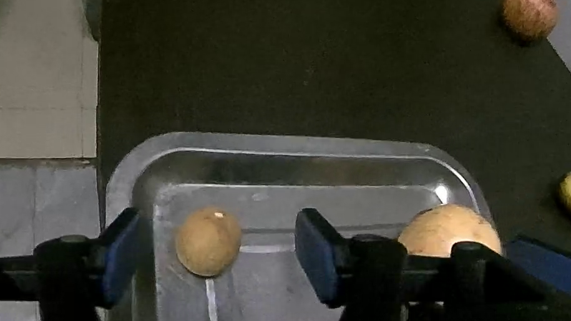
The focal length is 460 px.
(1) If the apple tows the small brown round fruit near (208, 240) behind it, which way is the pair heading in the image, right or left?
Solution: right
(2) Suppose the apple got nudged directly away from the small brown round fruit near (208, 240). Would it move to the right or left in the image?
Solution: right
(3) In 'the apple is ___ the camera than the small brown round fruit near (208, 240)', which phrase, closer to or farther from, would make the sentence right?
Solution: farther from
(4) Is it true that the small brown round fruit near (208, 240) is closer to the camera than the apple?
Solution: yes
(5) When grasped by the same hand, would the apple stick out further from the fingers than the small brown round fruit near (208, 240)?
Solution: yes
